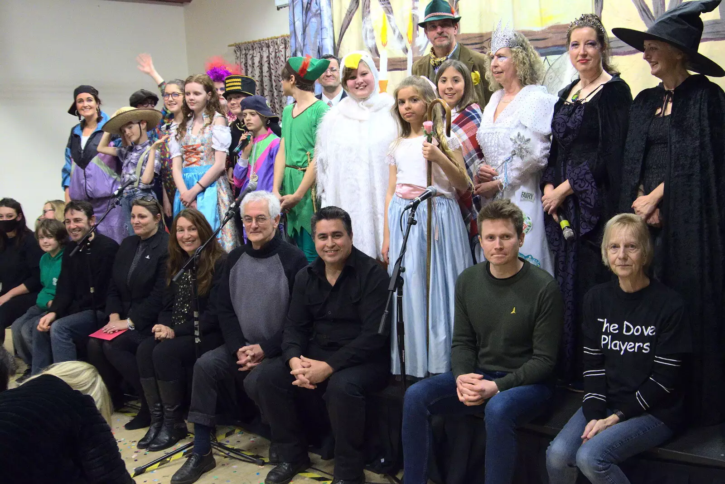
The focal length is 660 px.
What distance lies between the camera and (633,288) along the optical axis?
2.47m

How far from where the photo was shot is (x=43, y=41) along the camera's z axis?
7.32 m

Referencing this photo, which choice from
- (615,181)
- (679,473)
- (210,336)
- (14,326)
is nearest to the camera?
(679,473)

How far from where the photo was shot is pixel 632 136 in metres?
2.73

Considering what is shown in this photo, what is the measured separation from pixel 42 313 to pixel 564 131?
3901 millimetres

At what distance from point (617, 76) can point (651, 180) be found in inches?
20.5

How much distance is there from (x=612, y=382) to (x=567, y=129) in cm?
111

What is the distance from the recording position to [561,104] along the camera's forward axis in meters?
2.99

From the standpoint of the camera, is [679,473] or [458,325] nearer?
[679,473]

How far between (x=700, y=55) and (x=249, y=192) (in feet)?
7.61

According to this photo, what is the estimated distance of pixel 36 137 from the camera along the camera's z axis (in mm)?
7402

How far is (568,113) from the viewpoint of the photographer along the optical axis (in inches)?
115

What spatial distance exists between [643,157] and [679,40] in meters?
0.46

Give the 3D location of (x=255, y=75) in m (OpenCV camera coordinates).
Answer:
(-1.14, -1.79, 7.10)

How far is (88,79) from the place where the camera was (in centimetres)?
760

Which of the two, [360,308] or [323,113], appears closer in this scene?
[360,308]

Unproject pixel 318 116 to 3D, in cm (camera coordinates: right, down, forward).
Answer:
(-26, -75, 396)

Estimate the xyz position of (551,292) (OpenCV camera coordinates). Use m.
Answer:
(0.75, 0.20, 2.63)

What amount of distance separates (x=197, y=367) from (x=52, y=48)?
18.0 ft

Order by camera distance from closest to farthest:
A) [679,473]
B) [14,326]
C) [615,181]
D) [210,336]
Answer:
1. [679,473]
2. [615,181]
3. [210,336]
4. [14,326]

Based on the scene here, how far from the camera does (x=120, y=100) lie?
786cm

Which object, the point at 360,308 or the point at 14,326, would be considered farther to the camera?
the point at 14,326

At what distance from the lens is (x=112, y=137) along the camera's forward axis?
5312 millimetres
